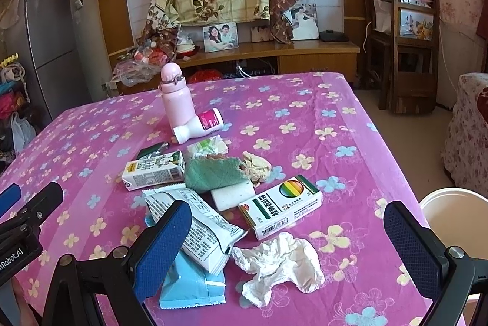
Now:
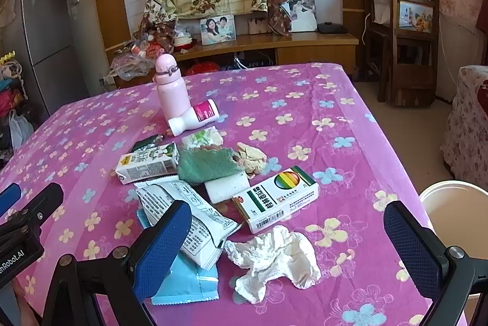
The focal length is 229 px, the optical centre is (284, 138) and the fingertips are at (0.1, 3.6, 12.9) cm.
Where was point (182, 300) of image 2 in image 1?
[189, 304]
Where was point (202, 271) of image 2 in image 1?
[210, 277]
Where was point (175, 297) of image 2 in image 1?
[183, 301]
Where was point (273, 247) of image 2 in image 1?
[278, 253]
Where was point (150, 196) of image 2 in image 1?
[159, 204]
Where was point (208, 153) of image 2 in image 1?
[215, 162]
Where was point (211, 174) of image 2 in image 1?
[218, 182]
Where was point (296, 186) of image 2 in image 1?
[300, 194]
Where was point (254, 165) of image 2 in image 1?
[259, 174]
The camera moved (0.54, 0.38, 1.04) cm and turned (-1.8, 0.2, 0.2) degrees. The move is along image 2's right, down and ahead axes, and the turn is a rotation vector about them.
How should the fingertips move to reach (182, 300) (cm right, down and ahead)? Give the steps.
Same point in image 1: (189, 304)
Lens distortion: too large to triangulate
Depth by eye ≈ 18.0 cm
Right of the camera ≈ -10.8 cm
Down from the camera ≈ 17.1 cm
Offset = (right, down, depth) - fingertips = (-10.8, 17.1, 18.0) - (0.1, 3.6, 12.9) = (-10.9, 13.5, 5.1) cm
Would closing now pinch that exact spot? no
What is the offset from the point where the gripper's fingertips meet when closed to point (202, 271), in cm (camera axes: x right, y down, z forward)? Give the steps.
Same point in image 1: (210, 277)
Lens distortion: too large to triangulate
Depth by eye ≈ 19.7 cm
Right of the camera ≈ -8.4 cm
Down from the camera ≈ 13.8 cm
Offset = (right, down, depth) - fingertips = (-8.4, 13.8, 19.7) - (0.1, 3.6, 12.9) = (-8.5, 10.2, 6.8) cm
Would closing now pinch that exact spot? no
